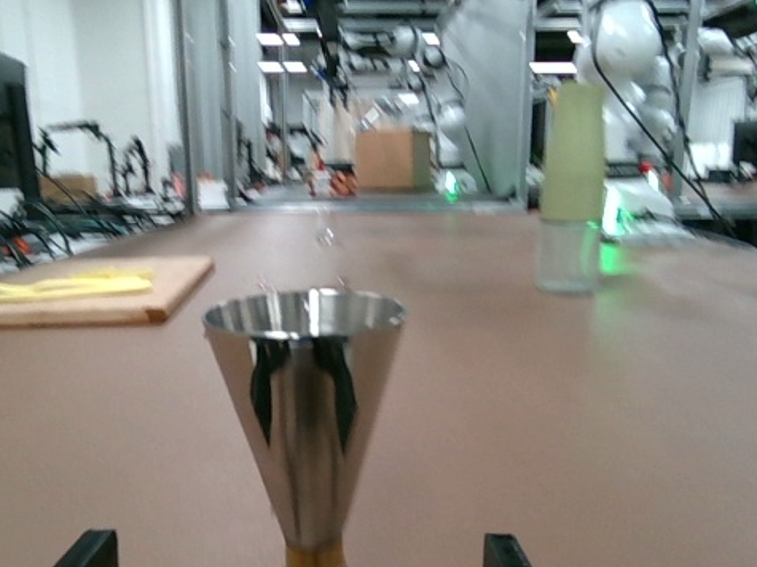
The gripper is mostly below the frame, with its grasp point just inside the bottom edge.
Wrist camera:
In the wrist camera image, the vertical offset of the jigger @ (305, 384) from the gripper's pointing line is 0.049 m up.
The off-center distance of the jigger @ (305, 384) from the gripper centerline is 0.002 m right.
